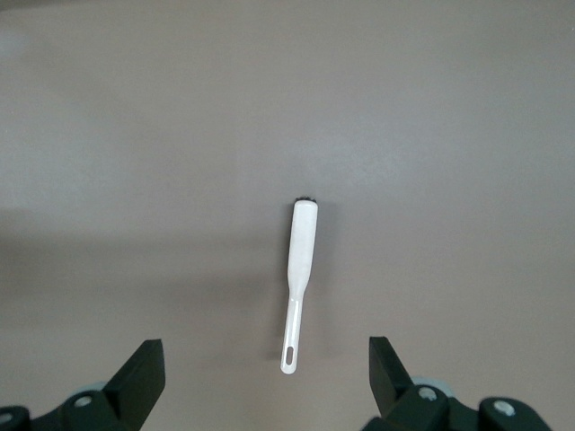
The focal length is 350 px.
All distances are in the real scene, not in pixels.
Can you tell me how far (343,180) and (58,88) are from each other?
52.5 cm

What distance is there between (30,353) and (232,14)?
712 millimetres

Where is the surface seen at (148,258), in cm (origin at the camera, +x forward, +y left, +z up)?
(62.2, 25.3, -7.4)

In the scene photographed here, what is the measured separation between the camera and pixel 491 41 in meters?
0.579

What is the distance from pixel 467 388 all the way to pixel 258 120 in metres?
0.606

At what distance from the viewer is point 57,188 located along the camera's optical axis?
0.618m

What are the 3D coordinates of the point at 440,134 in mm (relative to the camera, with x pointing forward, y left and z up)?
(592, -258, 142)

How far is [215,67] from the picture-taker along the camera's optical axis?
1.954 feet

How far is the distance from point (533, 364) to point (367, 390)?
0.299 metres

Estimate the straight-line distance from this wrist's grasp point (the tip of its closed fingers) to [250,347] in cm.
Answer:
50.0

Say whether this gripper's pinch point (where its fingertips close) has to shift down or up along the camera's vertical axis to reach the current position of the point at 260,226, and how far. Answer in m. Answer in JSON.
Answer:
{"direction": "up", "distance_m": 0.043}

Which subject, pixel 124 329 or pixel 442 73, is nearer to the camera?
pixel 442 73

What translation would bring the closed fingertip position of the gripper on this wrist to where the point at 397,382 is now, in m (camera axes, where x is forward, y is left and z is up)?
(-0.043, -0.048, 0.002)

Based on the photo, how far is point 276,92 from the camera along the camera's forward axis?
595mm

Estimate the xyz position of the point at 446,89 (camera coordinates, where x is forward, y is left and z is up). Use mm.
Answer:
(587, -266, 217)

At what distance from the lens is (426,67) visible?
58.5 centimetres

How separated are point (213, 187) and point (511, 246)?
53.1 cm

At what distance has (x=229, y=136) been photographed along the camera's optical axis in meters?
0.603

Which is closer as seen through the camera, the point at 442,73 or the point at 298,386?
the point at 442,73

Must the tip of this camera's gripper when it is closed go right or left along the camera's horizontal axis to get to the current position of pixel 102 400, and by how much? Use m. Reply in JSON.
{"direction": "left", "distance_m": 0.049}

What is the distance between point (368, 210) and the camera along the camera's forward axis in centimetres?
60.5

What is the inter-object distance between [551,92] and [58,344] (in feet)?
3.211

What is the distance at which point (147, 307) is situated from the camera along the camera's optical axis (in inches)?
24.71

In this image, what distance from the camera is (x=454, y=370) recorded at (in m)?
0.619
